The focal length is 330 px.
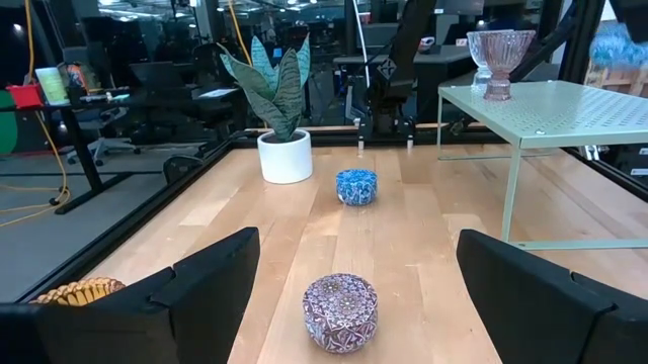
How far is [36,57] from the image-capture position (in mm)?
2599

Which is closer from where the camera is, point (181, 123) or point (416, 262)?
point (416, 262)

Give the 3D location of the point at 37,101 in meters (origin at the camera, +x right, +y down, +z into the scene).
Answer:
(-1.836, -0.534, 2.060)

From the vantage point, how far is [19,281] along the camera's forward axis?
167.7cm

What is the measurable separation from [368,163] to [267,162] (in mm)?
200

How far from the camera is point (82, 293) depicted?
22.0cm

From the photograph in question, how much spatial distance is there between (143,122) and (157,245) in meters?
3.587

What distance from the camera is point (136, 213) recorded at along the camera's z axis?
1.573 ft

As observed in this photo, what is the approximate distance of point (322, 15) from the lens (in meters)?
2.595

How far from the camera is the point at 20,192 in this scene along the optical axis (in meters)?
2.794

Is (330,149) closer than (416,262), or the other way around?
(416,262)

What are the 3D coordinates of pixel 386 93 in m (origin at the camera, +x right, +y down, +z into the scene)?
(0.122, -0.189, 0.673)

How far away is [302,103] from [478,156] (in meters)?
0.370

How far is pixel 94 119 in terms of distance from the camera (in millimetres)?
3424

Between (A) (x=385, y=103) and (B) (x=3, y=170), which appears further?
(B) (x=3, y=170)

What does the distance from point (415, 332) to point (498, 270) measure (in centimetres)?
23.0

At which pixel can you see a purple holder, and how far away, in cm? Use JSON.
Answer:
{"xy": [341, 312], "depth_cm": 26.2}

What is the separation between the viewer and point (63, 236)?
2079 mm
